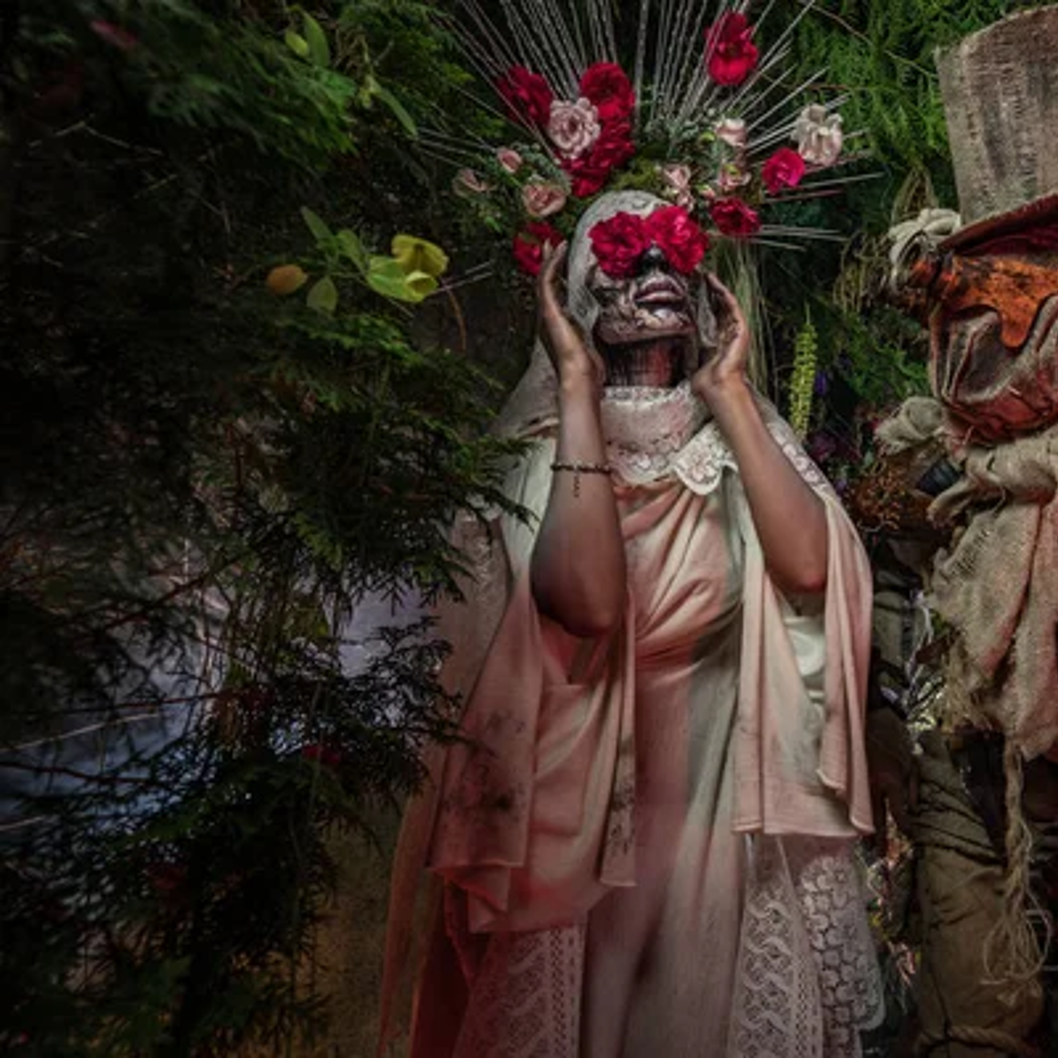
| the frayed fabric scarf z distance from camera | 2.53 meters |
